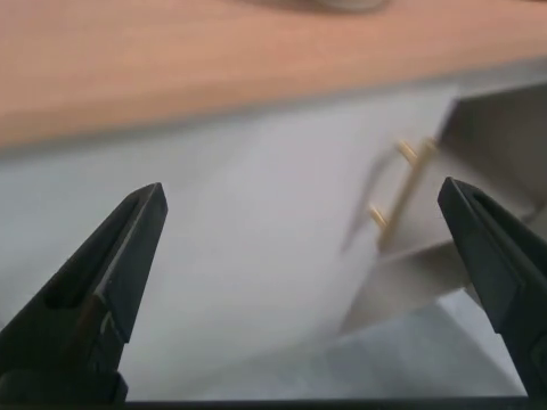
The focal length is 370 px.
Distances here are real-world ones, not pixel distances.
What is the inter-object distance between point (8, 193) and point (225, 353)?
1.397ft

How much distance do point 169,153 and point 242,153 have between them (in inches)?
1.89

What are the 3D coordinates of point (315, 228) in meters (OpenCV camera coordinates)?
(0.040, 0.023, 0.364)

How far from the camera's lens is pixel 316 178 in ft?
0.989

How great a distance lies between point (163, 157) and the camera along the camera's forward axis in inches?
8.85

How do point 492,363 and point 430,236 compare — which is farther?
point 492,363

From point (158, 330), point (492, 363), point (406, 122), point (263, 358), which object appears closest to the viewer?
point (406, 122)

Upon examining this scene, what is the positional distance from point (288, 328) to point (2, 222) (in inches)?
16.85

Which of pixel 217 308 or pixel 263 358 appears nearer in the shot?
pixel 217 308

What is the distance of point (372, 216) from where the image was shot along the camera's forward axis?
0.391 metres

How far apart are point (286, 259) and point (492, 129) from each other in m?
0.487

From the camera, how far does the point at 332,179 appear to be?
12.26 inches

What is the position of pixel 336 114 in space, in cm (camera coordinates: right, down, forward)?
(4.3, -6.1, 25.1)

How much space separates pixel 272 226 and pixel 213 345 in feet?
0.865

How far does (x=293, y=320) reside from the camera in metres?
0.543

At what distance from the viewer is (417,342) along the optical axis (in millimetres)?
914

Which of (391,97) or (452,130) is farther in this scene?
(452,130)

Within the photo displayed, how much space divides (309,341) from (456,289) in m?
0.373

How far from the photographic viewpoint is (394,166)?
33.2 centimetres

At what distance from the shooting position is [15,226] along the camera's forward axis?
0.223 metres

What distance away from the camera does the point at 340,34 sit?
21.1 centimetres

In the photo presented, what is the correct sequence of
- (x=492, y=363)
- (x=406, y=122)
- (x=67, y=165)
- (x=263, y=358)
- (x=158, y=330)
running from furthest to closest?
(x=492, y=363) > (x=263, y=358) > (x=158, y=330) > (x=406, y=122) > (x=67, y=165)

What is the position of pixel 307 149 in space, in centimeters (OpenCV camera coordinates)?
(2.4, -4.0, 26.9)
